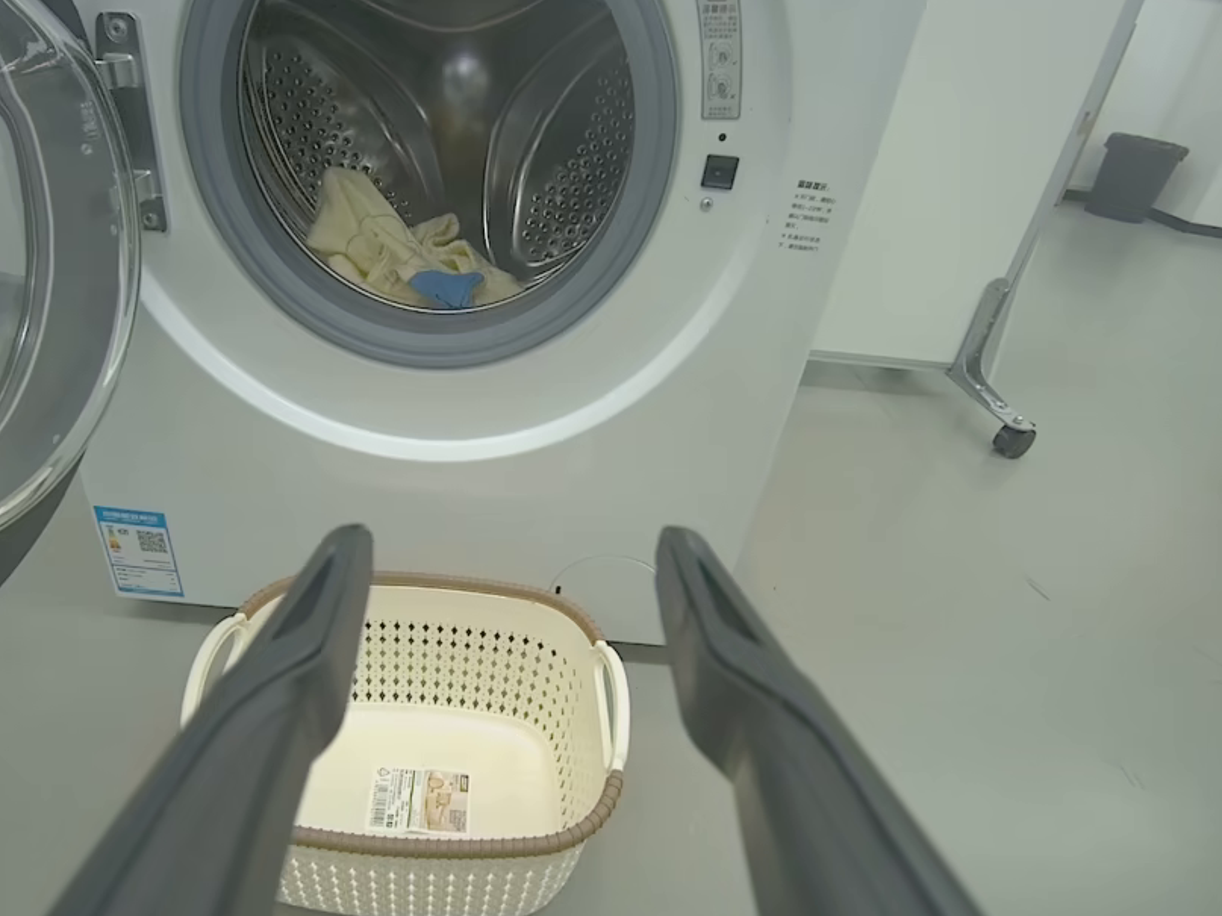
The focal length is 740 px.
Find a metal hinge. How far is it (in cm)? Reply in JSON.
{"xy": [121, 53], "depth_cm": 46.6}
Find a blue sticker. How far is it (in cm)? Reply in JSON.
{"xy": [134, 535], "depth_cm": 68.3}
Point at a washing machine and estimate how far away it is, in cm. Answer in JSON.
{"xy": [497, 88], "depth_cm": 76.7}
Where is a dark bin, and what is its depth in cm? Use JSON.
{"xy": [1137, 167], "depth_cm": 314.5}
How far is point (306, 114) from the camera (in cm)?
71.2
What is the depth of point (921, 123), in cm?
110.2
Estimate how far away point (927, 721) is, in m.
0.718
